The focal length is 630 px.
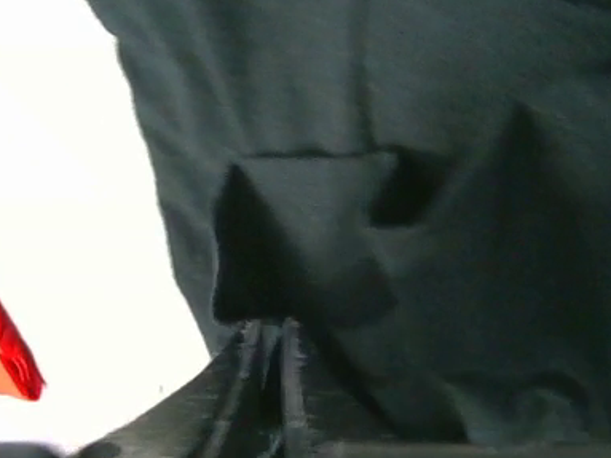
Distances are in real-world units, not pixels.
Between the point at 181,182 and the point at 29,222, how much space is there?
25.3 centimetres

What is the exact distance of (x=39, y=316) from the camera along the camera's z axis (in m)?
0.50

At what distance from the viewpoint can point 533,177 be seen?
0.10m

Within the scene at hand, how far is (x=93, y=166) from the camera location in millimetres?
277

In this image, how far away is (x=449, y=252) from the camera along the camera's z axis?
113mm

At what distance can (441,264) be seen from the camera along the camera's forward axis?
0.12 meters

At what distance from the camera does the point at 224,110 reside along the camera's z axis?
154 millimetres

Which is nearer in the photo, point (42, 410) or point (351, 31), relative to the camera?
point (351, 31)

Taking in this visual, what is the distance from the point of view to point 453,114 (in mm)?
109

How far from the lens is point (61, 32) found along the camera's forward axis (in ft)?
0.79

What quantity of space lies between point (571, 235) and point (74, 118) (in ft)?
0.74

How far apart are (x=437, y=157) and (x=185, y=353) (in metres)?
0.21

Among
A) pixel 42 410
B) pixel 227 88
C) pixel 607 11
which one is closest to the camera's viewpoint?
pixel 607 11

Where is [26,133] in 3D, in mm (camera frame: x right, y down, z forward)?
(-145, -49, 324)

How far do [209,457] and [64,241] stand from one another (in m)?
0.30

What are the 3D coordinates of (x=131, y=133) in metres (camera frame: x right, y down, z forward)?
(-0.065, -0.035, 0.234)

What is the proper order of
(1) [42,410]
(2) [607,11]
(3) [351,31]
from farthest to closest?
1. (1) [42,410]
2. (3) [351,31]
3. (2) [607,11]

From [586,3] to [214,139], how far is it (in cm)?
9.8

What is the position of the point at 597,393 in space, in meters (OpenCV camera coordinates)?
(0.052, 0.029, 0.111)

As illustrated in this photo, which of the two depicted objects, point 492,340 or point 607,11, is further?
point 492,340

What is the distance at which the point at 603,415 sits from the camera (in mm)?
112

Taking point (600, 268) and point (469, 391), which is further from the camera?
point (469, 391)
